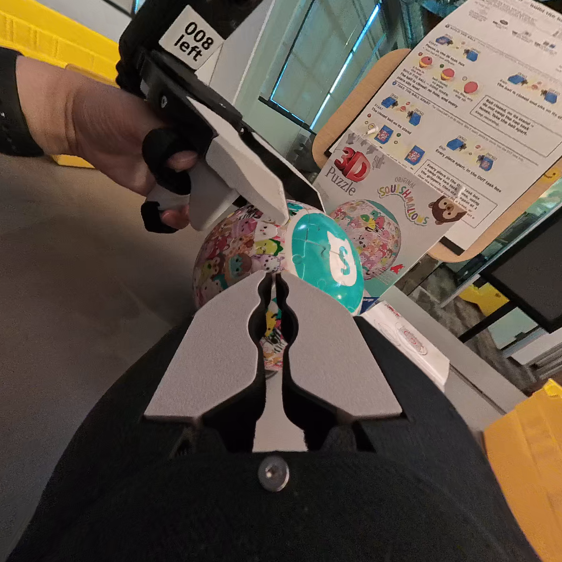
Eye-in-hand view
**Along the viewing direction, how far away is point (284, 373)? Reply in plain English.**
Point (284, 373) appears at a camera distance of 0.075 m.

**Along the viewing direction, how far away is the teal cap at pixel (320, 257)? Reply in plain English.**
The teal cap at pixel (320, 257) appears at a camera distance of 0.155 m.

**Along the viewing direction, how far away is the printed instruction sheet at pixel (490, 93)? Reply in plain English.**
The printed instruction sheet at pixel (490, 93) appears at a camera distance of 0.426 m.

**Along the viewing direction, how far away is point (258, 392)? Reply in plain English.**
Point (258, 392) appears at a camera distance of 0.072 m.

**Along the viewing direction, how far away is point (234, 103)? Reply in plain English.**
Point (234, 103) appears at a camera distance of 3.135 m.

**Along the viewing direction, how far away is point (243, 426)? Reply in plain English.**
Point (243, 426) appears at a camera distance of 0.072 m.

